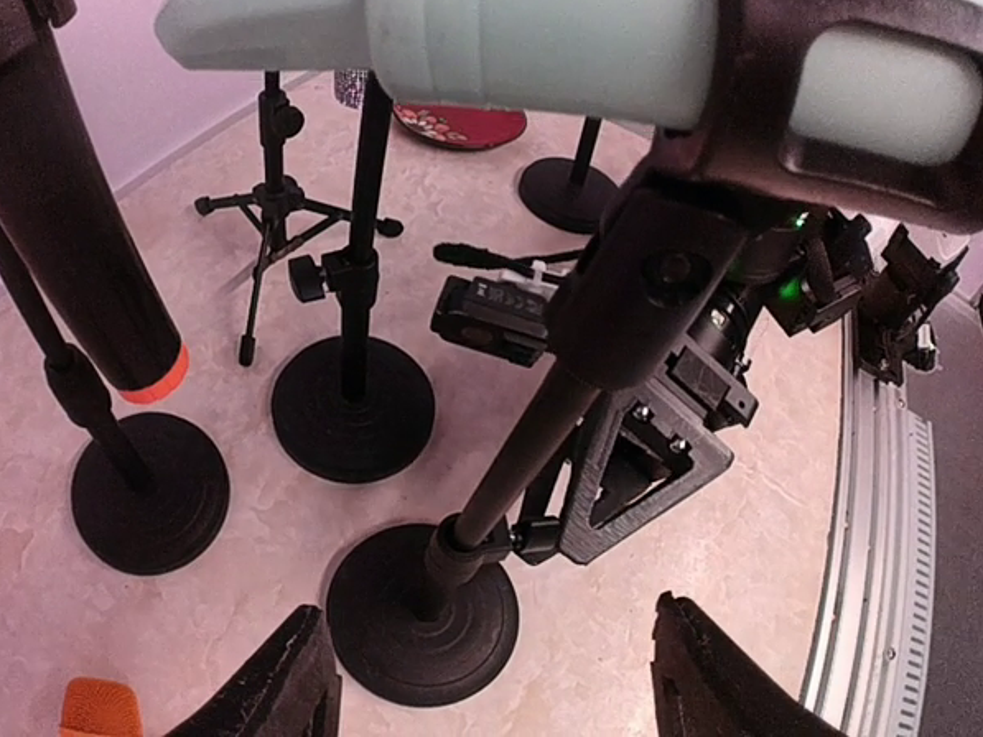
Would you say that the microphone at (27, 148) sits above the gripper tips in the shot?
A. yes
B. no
A
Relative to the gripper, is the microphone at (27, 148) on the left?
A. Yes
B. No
A
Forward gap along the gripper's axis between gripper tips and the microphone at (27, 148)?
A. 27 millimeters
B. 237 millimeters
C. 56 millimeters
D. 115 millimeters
C
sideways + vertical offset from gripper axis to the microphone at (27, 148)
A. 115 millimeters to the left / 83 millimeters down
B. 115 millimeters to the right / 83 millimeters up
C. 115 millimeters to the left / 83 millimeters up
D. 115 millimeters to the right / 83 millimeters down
C
